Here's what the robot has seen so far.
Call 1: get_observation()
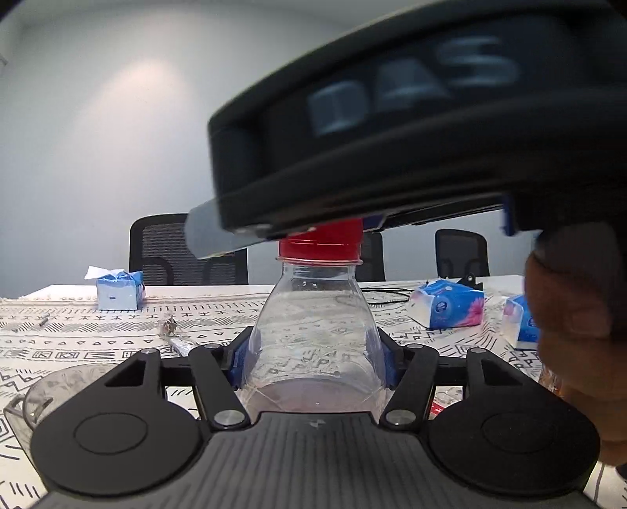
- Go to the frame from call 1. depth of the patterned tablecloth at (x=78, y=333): 36 centimetres
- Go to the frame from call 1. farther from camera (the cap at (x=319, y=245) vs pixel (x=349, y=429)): The cap at (x=319, y=245)
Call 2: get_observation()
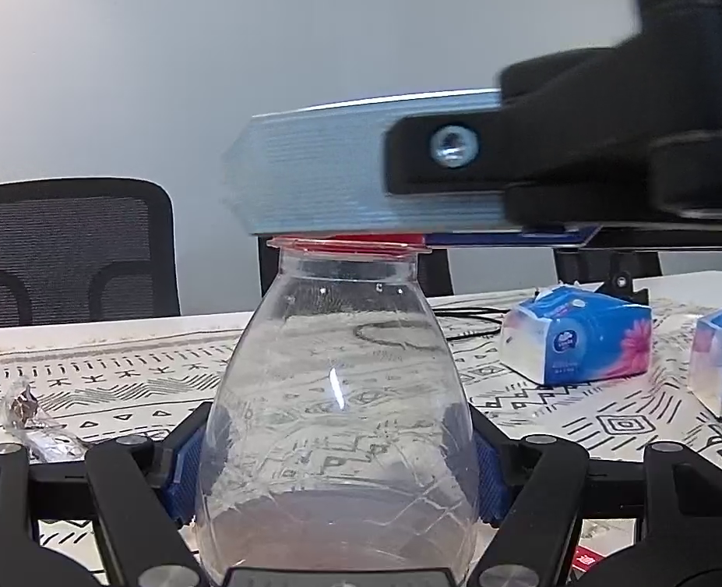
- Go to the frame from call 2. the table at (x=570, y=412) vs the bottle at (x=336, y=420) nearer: The bottle
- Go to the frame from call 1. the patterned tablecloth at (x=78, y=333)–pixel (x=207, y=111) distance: 157 centimetres
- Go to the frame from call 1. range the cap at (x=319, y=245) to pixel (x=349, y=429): 6 centimetres
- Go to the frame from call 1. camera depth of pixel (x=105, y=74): 118 centimetres
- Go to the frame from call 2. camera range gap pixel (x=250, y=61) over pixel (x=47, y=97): 25 centimetres
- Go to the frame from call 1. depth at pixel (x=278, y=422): 6 centimetres
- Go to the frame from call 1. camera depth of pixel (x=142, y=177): 140 centimetres
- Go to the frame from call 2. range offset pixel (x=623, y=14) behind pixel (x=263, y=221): 229 centimetres
